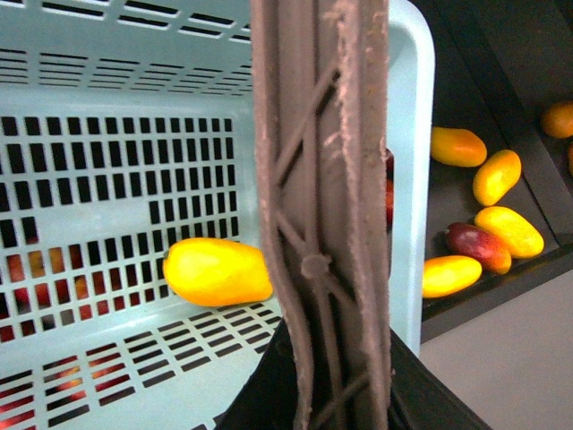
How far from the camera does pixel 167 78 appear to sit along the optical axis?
0.257 metres

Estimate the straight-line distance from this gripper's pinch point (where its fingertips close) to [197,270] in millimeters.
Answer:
211

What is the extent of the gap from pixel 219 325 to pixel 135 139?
0.570 feet

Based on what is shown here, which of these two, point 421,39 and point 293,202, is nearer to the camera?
point 293,202

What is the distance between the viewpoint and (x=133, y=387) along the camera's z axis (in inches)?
9.88

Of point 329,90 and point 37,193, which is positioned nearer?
point 329,90

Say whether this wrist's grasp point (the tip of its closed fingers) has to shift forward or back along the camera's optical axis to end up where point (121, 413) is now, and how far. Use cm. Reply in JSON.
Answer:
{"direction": "forward", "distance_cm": 13.0}

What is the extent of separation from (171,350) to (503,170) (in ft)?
1.990

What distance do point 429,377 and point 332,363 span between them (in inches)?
0.82

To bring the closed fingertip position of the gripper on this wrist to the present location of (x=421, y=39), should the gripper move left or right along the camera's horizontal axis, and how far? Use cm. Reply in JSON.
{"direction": "right", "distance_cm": 6.3}

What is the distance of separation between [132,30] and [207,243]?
0.562 ft

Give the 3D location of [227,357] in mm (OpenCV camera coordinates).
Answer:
(-45, 106, 274)

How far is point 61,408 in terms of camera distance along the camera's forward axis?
23.5 centimetres

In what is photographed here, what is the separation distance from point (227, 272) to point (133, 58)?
17.2 cm

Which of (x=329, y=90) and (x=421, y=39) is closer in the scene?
(x=329, y=90)

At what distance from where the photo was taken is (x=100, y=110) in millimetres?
279

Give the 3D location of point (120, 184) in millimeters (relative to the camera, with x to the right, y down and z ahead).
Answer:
(-140, -30, 301)

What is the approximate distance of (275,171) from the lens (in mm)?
69

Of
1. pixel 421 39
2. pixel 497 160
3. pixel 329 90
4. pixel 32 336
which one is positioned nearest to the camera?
pixel 329 90

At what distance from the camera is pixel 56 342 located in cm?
28.9

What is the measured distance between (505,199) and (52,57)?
743 mm

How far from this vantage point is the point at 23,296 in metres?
0.278

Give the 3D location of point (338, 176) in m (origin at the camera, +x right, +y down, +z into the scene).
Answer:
(0.010, -0.008, 0.066)

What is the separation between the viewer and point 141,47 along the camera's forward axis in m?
0.195

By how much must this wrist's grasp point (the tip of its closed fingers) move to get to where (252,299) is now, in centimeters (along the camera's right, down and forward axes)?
(-4.1, 5.4, 22.4)

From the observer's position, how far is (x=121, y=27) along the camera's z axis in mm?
172

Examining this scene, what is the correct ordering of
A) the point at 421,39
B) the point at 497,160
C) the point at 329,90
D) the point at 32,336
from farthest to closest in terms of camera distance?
the point at 497,160 → the point at 32,336 → the point at 421,39 → the point at 329,90
